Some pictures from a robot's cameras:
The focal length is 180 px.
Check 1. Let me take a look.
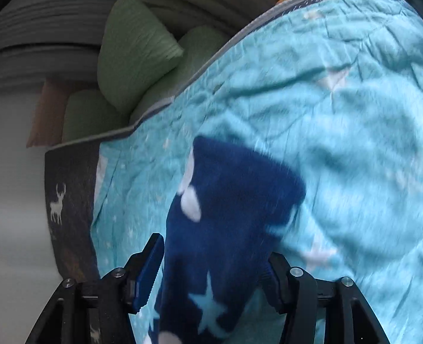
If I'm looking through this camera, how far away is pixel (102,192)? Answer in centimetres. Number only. 64.5
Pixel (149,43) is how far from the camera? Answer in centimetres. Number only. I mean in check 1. 40.8
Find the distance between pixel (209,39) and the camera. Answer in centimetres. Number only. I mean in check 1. 49.7
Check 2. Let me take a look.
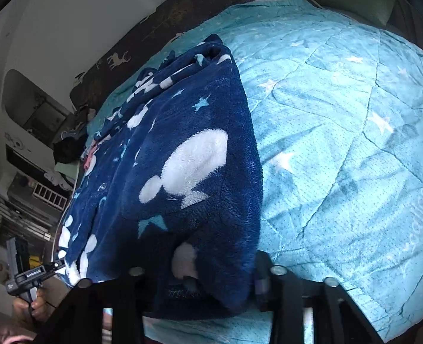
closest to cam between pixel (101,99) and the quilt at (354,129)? quilt at (354,129)
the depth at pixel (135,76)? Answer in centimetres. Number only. 96.2
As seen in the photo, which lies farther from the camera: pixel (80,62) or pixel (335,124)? pixel (80,62)
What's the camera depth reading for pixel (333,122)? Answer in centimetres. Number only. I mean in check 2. 12.6
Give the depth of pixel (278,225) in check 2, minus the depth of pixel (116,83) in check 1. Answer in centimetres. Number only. -49.8
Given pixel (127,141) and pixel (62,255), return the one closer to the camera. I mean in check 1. pixel (127,141)
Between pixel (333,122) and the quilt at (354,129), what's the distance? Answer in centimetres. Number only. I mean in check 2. 2.0
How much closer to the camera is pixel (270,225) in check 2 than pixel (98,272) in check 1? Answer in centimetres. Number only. 56.8
